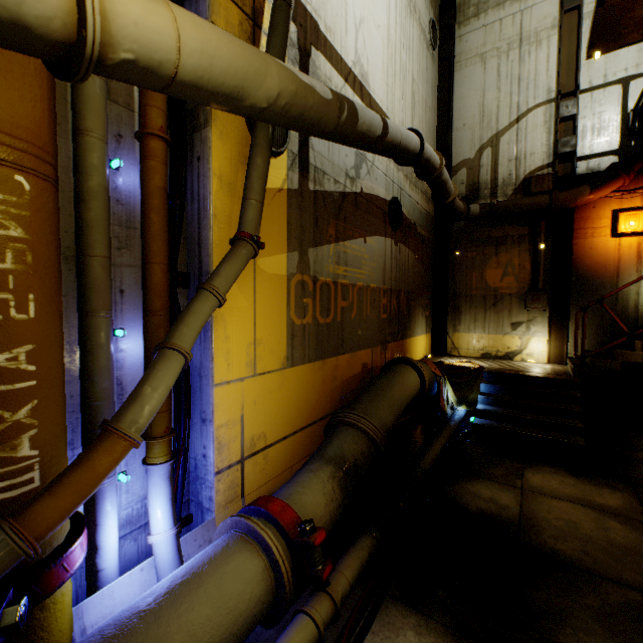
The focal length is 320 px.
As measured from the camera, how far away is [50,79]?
2.32 m

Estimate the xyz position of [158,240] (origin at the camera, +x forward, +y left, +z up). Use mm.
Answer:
(3174, 1612, 798)

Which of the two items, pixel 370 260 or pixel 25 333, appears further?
pixel 370 260

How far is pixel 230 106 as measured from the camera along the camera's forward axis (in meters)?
2.55

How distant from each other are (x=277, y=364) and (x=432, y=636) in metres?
3.26

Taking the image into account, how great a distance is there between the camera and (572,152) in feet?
30.0

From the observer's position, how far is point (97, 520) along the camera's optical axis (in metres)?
2.83

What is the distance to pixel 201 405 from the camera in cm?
385

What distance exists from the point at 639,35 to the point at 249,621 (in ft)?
36.1

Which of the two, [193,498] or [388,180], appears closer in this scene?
[193,498]

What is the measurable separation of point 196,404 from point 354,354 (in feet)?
11.5

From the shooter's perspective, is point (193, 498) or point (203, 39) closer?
point (203, 39)

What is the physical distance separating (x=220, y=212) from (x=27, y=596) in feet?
11.7

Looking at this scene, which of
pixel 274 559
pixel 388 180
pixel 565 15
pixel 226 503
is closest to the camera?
pixel 274 559

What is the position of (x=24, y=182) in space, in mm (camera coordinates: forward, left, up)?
(2119, 1957, 917)

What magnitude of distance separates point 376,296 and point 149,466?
5559 millimetres

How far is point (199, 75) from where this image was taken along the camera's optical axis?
2164 millimetres

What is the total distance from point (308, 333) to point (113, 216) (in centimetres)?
305

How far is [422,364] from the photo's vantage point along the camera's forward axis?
7062 millimetres

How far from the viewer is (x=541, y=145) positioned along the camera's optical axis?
973cm

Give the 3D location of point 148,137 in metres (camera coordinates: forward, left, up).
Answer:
(3.10, 1.67, 1.78)

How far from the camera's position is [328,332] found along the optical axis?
5.76 meters

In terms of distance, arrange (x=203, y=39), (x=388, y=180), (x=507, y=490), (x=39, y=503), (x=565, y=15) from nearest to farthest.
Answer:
(x=39, y=503), (x=203, y=39), (x=507, y=490), (x=388, y=180), (x=565, y=15)
